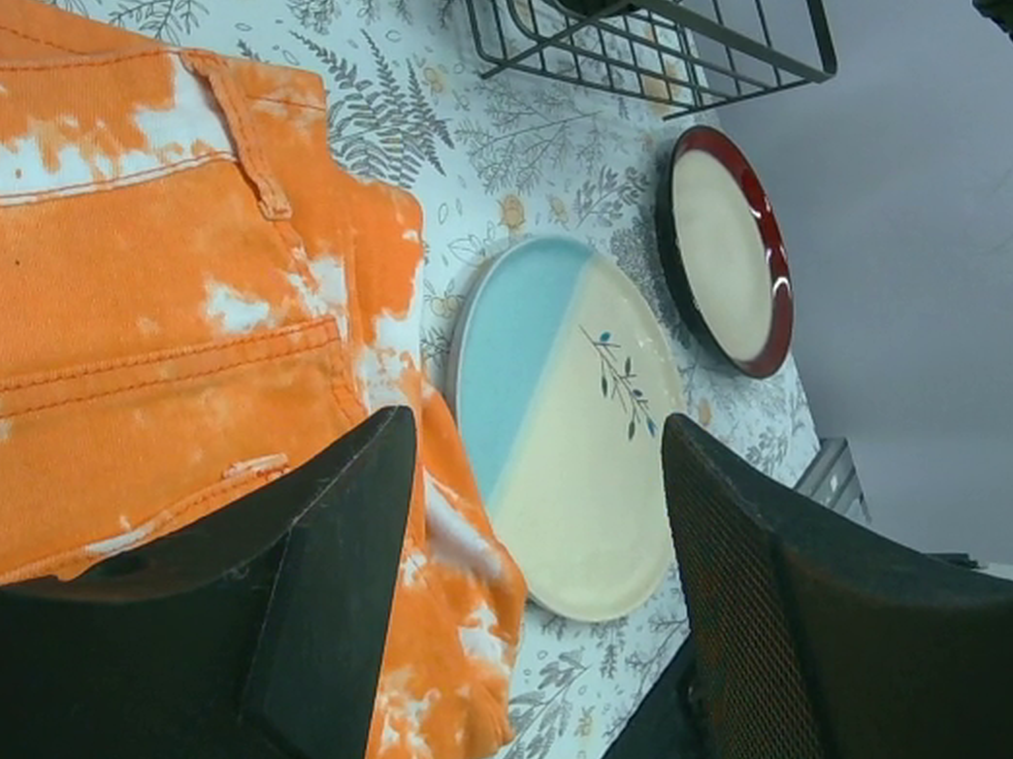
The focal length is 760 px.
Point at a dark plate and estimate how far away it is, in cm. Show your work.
Location: (699, 136)
Endpoints: (687, 131), (757, 377)
Apparent span = √((757 - 687)² + (377 - 131)²) = 256 px
Real span ≈ 19.8 cm
Distance = focal length · real span / apparent span = 760 · 19.8 / 256 = 58.8 cm
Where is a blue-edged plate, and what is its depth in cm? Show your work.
Location: (565, 379)
Endpoints: (517, 246), (636, 606)
Apparent span = √((636 - 517)² + (606 - 246)²) = 379 px
Real span ≈ 20.7 cm
Distance = focal length · real span / apparent span = 760 · 20.7 / 379 = 41.5 cm
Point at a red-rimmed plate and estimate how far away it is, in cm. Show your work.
Location: (720, 243)
Endpoints: (687, 131), (758, 377)
Apparent span = √((758 - 687)² + (377 - 131)²) = 256 px
Real span ≈ 19.8 cm
Distance = focal length · real span / apparent span = 760 · 19.8 / 256 = 58.8 cm
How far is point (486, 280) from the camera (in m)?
0.373
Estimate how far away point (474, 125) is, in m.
0.413
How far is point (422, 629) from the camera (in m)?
0.278
